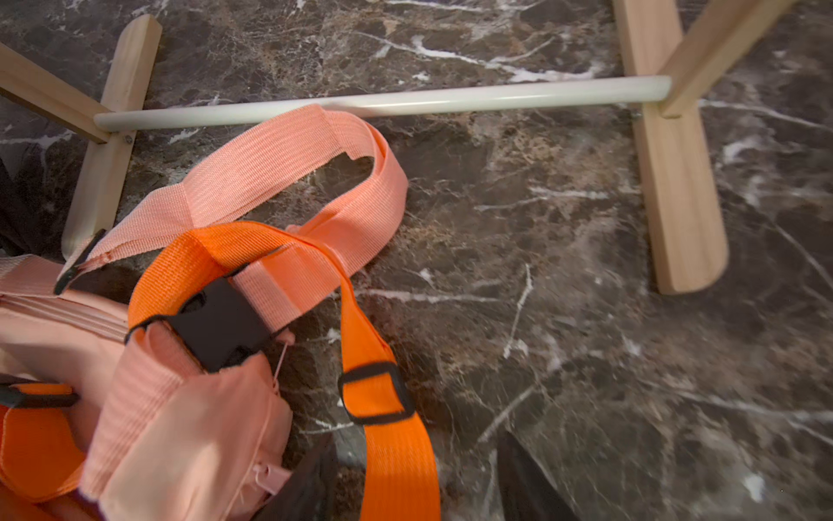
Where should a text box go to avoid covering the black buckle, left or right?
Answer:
right
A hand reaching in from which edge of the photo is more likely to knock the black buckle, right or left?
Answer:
left
